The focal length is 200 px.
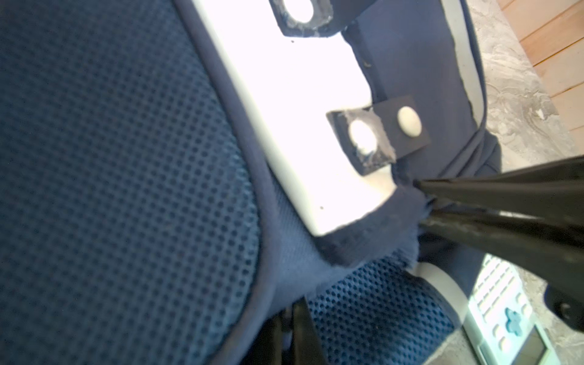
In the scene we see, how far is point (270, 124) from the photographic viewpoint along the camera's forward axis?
0.234 ft

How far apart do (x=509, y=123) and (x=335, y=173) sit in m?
0.376

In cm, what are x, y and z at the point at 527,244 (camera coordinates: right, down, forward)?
(7.2, 1.6, 6.1)

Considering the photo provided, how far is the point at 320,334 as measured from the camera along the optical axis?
0.328 feet

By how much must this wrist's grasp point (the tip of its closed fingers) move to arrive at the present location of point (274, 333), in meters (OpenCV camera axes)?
(-0.003, -0.007, -0.028)

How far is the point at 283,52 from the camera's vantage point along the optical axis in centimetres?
7.5

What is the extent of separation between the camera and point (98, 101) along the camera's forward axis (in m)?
0.054

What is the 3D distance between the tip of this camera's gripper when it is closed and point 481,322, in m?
0.180

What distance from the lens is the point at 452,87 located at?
14.7 centimetres

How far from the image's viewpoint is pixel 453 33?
0.504 feet

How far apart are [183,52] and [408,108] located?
105 millimetres

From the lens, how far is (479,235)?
70 mm

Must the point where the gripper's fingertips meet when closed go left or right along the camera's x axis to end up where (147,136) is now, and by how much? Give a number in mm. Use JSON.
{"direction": "left", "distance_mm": 38}

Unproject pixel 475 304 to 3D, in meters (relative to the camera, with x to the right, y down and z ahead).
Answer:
(0.155, 0.089, 0.166)

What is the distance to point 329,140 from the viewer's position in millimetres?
75

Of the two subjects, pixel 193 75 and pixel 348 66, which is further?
pixel 348 66

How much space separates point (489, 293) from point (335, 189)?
20.5 centimetres

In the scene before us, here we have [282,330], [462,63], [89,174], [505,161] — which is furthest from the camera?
[505,161]

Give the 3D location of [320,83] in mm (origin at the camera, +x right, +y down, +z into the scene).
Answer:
(13, -38, 79)

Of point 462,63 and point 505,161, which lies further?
point 505,161

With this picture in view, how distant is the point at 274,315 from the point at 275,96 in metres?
0.071

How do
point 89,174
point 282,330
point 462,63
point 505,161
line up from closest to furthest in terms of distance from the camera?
1. point 89,174
2. point 282,330
3. point 462,63
4. point 505,161

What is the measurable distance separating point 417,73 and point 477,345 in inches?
8.10

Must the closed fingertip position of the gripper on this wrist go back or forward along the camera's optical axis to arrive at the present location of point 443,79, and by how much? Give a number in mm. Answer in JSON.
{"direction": "forward", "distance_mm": 49}

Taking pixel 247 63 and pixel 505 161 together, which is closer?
pixel 247 63

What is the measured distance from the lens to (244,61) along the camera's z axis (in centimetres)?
7.0
